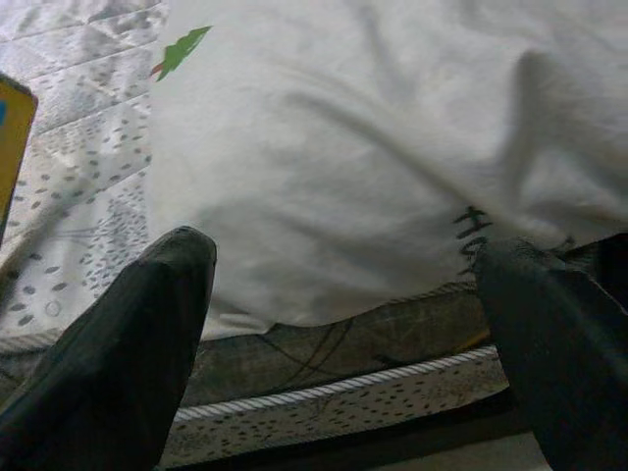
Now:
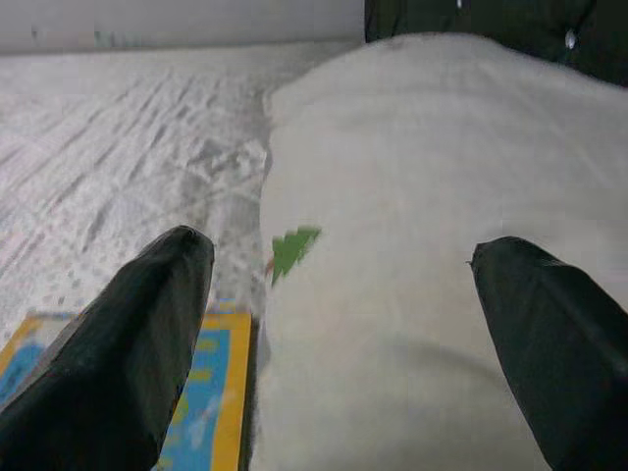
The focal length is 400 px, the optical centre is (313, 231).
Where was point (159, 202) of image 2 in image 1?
[57, 54]
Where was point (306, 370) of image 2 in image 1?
[188, 139]
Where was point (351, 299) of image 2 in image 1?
[230, 73]
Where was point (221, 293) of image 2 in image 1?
[127, 134]
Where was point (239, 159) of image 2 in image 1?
[150, 19]
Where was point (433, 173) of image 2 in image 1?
out of view
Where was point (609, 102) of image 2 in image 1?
out of view
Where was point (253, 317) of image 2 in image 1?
hidden
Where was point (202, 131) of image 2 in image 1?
out of view
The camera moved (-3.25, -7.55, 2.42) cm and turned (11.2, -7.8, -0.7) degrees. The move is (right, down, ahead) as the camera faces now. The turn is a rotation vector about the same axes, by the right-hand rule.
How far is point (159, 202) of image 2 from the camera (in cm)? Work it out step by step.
Same point in image 1: (57, 54)
Lens distortion: small
Without the rotation = (57, 54) rotated by (-11.2, 7.8, 0.7) degrees = (142, 147)
Shift in y = 147 - 202 = -55 px
Pixels from centre = 147 - 231 = -84 px
Depth = (focal length * move down - pixels from centre * move ahead) / shift = (400 * (-7.55) - (-84) * 2.42) / (-55) = (-3020 - (-203.28)) / (-55) = -2816.72 / (-55) = 51.2 cm
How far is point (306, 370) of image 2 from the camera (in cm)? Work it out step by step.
Same point in image 1: (188, 139)
Lens distortion: small
Without the rotation = (188, 139) rotated by (-11.2, 7.8, 0.7) degrees = (249, 219)
Shift in y = 219 - 370 = -151 px
Pixels from centre = 219 - 231 = -12 px
Depth = (focal length * move down - pixels from centre * move ahead) / shift = (400 * (-7.55) - (-12) * 2.42) / (-151) = (-3020 - (-29.04)) / (-151) = -2990.96 / (-151) = 19.8 cm
